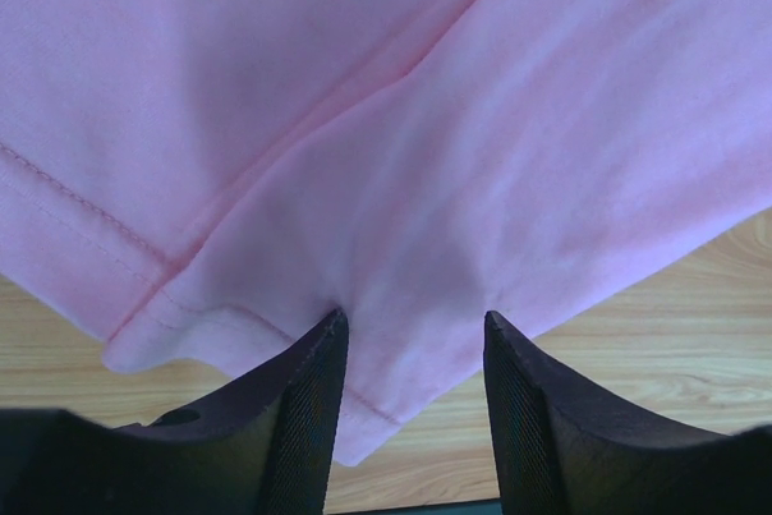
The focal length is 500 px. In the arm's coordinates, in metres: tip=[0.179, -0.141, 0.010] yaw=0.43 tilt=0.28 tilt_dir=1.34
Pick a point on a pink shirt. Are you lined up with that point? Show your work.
Pink shirt: at (447, 113)
Spot straight below the gripper: (412, 317)
Error right in the picture ≈ 0.009 m
Error up in the picture ≈ 0.062 m
Picture right, in the arm's axes = (cos(yaw), sin(yaw)) = (cos(0.43), sin(0.43)) = (0.909, 0.417)
Picture up, in the arm's axes = (-sin(yaw), cos(yaw)) = (-0.417, 0.909)
Move = error right · picture right + error up · picture up = 0.009 · (0.909, 0.417) + 0.062 · (-0.417, 0.909) = (-0.018, 0.060) m
Goal = tip + move = (0.179, -0.141) + (-0.018, 0.060) = (0.161, -0.081) m
Distance to move = √((-0.018)² + 0.060²) = 0.063 m
Lined up (within 0.02 m)? 0.063 ≥ 0.02, so no
